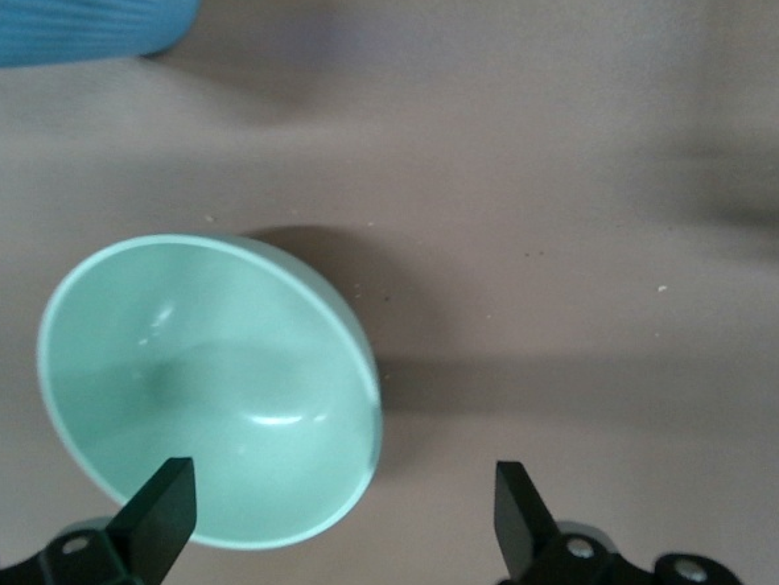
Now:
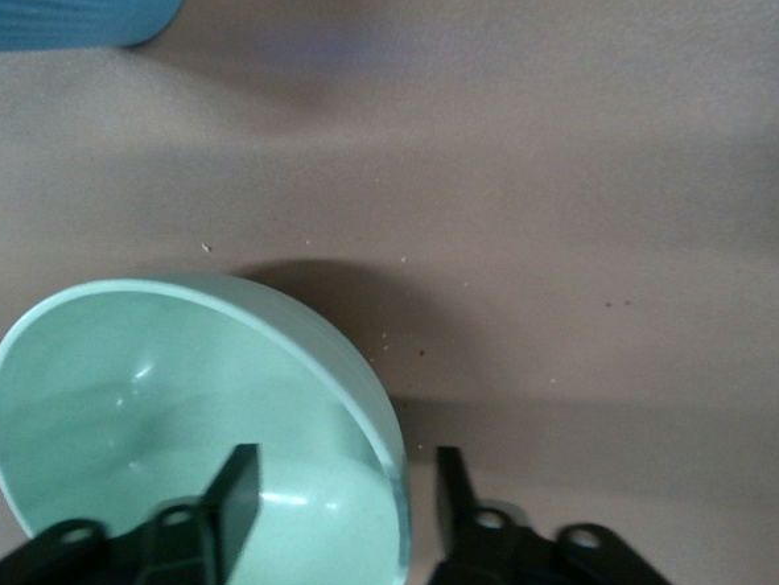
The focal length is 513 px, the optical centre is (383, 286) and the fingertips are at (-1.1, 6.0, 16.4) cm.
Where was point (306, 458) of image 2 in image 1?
[297, 389]
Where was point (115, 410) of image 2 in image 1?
[142, 348]
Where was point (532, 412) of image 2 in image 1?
[473, 343]
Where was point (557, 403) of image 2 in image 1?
[491, 335]
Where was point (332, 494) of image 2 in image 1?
[318, 414]
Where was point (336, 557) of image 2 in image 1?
[323, 462]
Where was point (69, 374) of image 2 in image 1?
[105, 323]
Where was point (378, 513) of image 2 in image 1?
[355, 426]
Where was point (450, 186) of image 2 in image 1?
[406, 166]
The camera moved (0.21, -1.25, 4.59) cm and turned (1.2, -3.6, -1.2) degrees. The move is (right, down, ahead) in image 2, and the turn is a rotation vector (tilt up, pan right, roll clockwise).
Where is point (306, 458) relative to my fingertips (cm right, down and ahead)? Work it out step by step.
Same point in image 1: (297, 389)
Lens distortion: small
With the camera's turn undone = (297, 389) rotated by (-1.2, 3.6, 1.2) degrees = (327, 398)
Shift in y = 398 - 458 = -60 px
Pixels from centre = 398 - 286 = 112 px
Depth = (focal length × move down - pixels from centre × move ahead) / shift = (513 × (-1.25) - 112 × 4.59) / (-60) = (-641.25 - 514.08) / (-60) = -1155.33 / (-60) = 19.3 cm
Right of the camera = (x - centre x) × depth / focal length = (306 - 383) × 19.3 / 513 = -2.9 cm
Down from the camera = (y - centre y) × depth / focal length = (458 - 286) × 19.3 / 513 = 6.5 cm
Offset = (right, down, depth) - fingertips = (-2.9, 6.5, 19.3) - (-1.1, 6.0, 16.4) = (-1.8, 0.5, 2.9) cm
Would the fingertips close on that exact spot? no
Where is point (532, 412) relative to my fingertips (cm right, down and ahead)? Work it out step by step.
Same point in image 1: (473, 343)
Lens distortion: small
With the camera's turn undone = (473, 343) rotated by (-1.2, 3.6, 1.2) degrees = (506, 357)
Shift in y = 357 - 412 = -55 px
Pixels from centre = 357 - 286 = 71 px
Depth = (focal length × move down - pixels from centre × move ahead) / shift = (513 × (-1.25) - 71 × 4.59) / (-55) = (-641.25 - 325.89) / (-55) = -967.14 / (-55) = 17.6 cm
Right of the camera = (x - centre x) × depth / focal length = (532 - 383) × 17.6 / 513 = 5.1 cm
Down from the camera = (y - centre y) × depth / focal length = (412 - 286) × 17.6 / 513 = 4.3 cm
Offset = (right, down, depth) - fingertips = (5.1, 4.3, 17.6) - (-1.1, 6.0, 16.4) = (6.2, -1.7, 1.2) cm
Would the fingertips close on that exact spot? no
